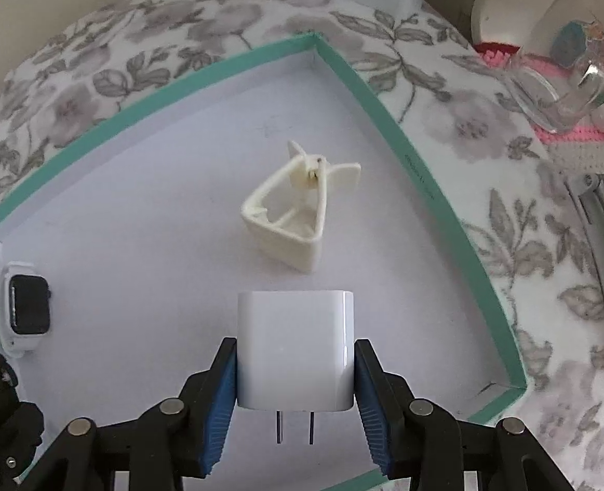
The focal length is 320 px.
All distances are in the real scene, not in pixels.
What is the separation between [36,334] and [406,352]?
0.22 m

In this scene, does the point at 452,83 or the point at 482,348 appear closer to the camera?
the point at 482,348

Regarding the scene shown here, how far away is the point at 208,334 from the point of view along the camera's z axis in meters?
0.15

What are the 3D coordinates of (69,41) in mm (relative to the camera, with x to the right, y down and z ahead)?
(-276, -253, 250)

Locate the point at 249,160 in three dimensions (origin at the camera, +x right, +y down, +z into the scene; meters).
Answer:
(-0.031, -0.049, 0.180)

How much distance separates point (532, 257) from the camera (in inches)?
6.25

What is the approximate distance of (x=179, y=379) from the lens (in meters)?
0.15

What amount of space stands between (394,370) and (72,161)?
23.5 centimetres

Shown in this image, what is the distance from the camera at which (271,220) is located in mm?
170

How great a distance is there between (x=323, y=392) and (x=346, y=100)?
6.43 inches

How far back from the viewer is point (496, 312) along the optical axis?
0.13 meters

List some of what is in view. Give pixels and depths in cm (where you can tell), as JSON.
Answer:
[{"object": "white smartwatch", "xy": [22, 312], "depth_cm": 13.4}, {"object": "clear container", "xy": [572, 77]}, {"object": "white plug adapter", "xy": [294, 347], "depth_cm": 10.2}]

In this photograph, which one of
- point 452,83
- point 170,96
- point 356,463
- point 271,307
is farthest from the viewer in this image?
point 452,83

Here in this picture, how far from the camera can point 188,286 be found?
16.1 centimetres

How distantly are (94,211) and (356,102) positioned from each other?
179mm

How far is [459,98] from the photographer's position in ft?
0.63

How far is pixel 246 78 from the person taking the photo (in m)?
0.19

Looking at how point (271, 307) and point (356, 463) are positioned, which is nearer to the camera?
point (271, 307)
